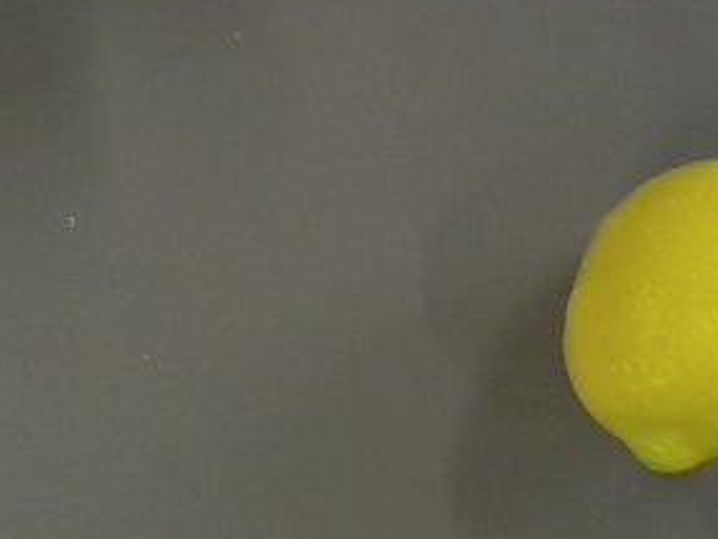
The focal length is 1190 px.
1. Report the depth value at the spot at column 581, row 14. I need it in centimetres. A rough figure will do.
Roughly 39 cm.
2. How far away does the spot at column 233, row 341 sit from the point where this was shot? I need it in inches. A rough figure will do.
Roughly 15 in.
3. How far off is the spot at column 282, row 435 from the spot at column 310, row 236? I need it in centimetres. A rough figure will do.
Roughly 6 cm.
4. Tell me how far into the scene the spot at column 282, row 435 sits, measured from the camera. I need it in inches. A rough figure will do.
Roughly 15 in.
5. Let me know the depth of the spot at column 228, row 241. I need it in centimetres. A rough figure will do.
Roughly 38 cm.
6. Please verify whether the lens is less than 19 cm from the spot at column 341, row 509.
Nope.
